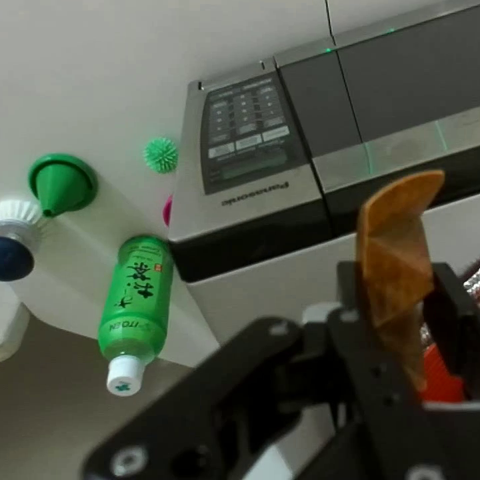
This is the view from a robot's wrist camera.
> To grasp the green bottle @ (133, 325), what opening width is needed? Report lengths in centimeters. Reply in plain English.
Edge to edge, the green bottle @ (133, 325) spans 6.7 cm.
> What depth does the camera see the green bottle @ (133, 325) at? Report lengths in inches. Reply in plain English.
The depth of the green bottle @ (133, 325) is 19.3 in.
